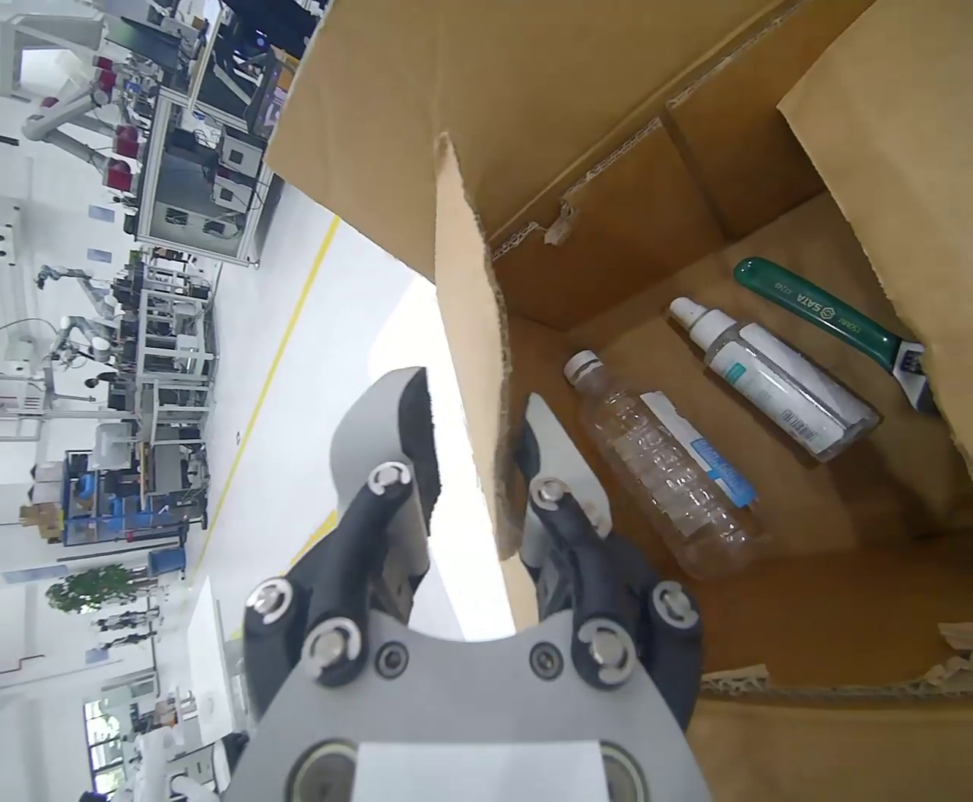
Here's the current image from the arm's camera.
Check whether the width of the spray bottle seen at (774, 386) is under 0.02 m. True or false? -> False.
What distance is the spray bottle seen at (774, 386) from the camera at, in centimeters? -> Roughly 21.2 cm.
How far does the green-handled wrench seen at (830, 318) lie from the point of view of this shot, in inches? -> Looks like 8.2 in.
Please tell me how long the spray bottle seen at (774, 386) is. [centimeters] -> 14.2 cm or so.
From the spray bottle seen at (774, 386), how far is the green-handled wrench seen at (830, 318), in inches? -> About 2.2 in.
